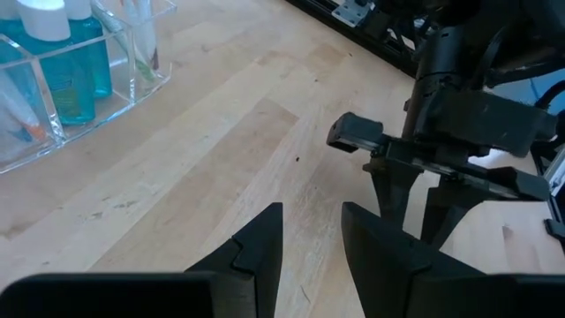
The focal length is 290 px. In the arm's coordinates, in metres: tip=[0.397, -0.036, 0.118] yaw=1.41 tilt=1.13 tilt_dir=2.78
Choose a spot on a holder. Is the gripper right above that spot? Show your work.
Holder: at (138, 34)
Where the gripper would land: (231, 300)
Error right in the image ~ -0.121 m
Error up in the image ~ 0.184 m
Image right, in the arm's axes = (cos(yaw), sin(yaw)) = (cos(1.41), sin(1.41)) = (0.160, 0.987)
Image up, in the arm's axes = (-sin(yaw), cos(yaw)) = (-0.987, 0.160)
Move = error right * image right + error up * image up = -0.121 * (0.160, 0.987) + 0.184 * (-0.987, 0.160) = (-0.201, -0.090) m
New position = tip + move = (0.397, -0.036) + (-0.201, -0.090) = (0.196, -0.126) m
Length of the move = sqrt((-0.201)**2 + (-0.090)**2) = 0.220 m
Lined up (within 0.02 m)? 0.220 >= 0.02, so no
